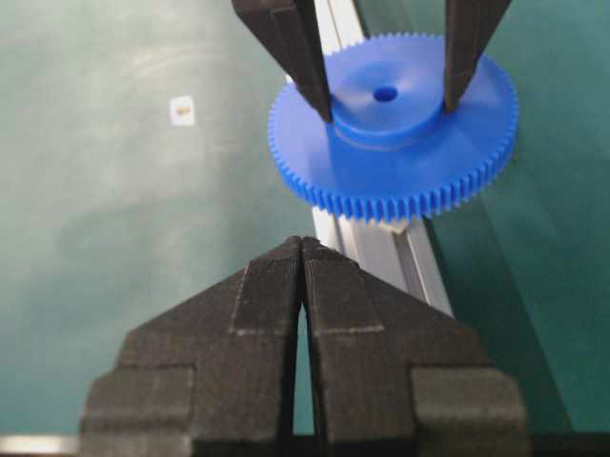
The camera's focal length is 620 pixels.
Query: how far away is point column 439, row 407 from the camera in this shot
Result: approx. 78 millimetres
Query: how far away is point column 99, row 53 from the camera in this shot
Result: approx. 506 millimetres
Query: how far away is point column 94, row 101 from the camera in this shot
Result: approx. 472 millimetres
